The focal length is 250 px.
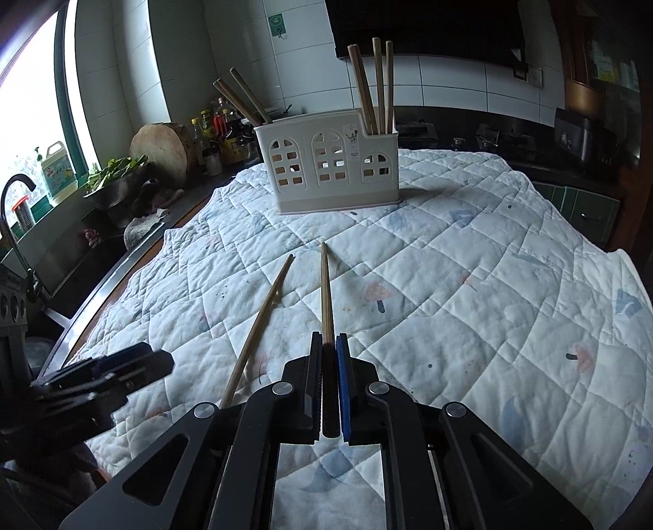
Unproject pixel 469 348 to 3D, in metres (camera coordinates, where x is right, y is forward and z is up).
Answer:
(0.111, 0.166, -0.055)

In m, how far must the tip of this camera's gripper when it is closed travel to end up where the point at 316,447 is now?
0.072

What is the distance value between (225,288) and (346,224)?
0.576 ft

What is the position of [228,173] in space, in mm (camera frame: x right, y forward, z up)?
(-352, 812, 380)

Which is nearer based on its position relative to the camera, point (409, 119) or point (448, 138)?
point (448, 138)

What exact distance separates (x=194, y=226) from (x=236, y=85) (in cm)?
108.0

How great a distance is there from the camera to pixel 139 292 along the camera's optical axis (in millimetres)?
304

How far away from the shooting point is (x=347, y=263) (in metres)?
0.266

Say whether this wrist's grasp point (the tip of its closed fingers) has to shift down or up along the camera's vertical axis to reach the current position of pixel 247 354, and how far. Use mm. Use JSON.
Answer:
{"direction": "down", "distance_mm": 26}

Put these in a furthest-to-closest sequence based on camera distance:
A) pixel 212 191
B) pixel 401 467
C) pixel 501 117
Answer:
pixel 501 117
pixel 212 191
pixel 401 467

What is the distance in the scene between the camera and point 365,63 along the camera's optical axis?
82.7 cm

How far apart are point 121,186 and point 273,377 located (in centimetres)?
83.8

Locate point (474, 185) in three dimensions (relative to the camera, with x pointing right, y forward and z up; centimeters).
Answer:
(27.9, 38.7, 17.3)

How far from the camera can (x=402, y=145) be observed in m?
0.772

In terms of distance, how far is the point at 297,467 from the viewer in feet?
0.405

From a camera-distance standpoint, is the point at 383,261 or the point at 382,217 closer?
the point at 383,261

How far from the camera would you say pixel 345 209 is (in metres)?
0.365

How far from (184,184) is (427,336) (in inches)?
35.36

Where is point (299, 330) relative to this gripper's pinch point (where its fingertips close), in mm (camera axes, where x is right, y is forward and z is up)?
(-23, 80, -8)

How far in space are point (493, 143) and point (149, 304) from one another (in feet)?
3.697

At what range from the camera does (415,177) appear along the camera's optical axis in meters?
0.436

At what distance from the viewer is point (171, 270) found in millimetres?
334

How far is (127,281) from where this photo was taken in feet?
1.171

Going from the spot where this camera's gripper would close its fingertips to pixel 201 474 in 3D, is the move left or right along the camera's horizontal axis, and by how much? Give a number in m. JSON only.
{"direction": "left", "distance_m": 0.034}

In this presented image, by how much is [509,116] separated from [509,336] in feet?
4.222

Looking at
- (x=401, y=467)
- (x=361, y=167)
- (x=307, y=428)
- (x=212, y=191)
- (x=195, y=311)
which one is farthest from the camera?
(x=212, y=191)

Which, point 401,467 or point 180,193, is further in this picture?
point 180,193
